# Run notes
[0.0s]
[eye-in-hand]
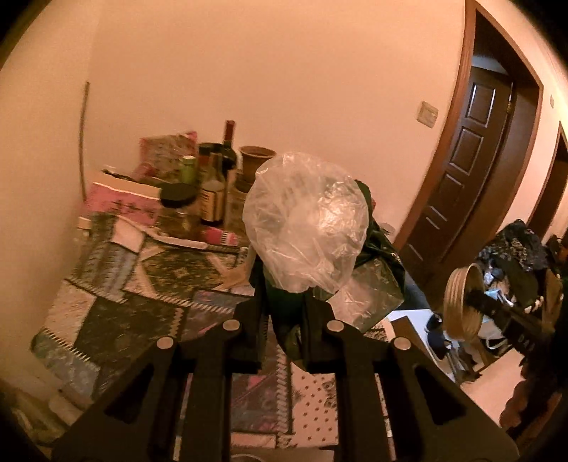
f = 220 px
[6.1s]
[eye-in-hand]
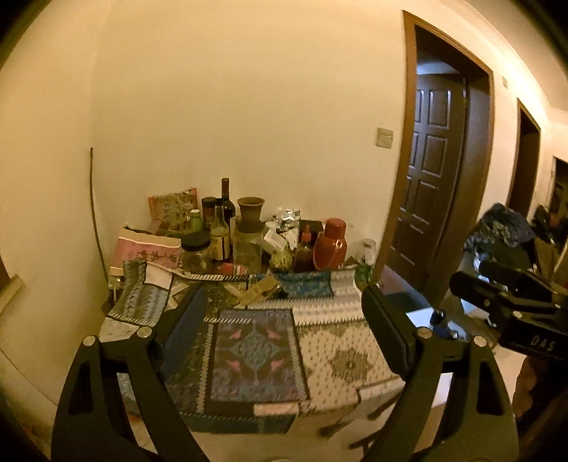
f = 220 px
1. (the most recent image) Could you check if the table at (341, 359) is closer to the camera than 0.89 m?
Yes
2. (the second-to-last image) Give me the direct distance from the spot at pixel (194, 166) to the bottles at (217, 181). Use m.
Between the spot at pixel (194, 166) and the bottles at (217, 181), the distance is 0.121 m.
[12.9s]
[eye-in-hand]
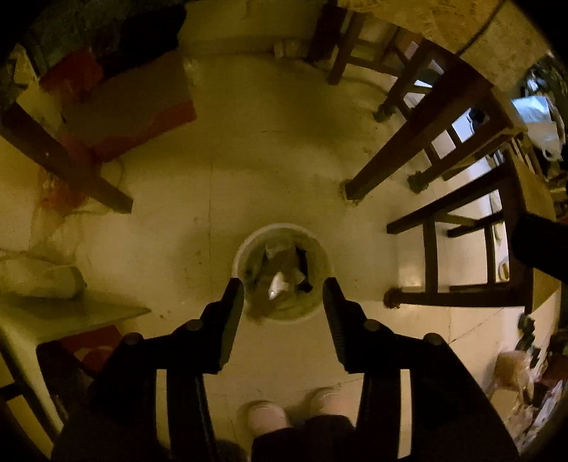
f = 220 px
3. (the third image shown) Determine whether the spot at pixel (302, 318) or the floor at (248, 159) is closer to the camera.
Of the two, the spot at pixel (302, 318) and the floor at (248, 159), the one nearest the camera is the spot at pixel (302, 318).
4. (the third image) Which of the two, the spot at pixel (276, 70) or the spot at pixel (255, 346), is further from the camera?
In terms of distance to the camera, between the spot at pixel (276, 70) and the spot at pixel (255, 346) the larger belongs to the spot at pixel (276, 70).
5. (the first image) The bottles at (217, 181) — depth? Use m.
The range from the camera to the bottles at (217, 181) is 0.523 m.
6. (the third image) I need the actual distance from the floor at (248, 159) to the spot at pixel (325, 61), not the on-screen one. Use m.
The 3D distance between the floor at (248, 159) and the spot at pixel (325, 61) comes to 0.596 m.
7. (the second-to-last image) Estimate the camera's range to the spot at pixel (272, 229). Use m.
Seen from the camera, the spot at pixel (272, 229) lies at a depth of 0.853 m.
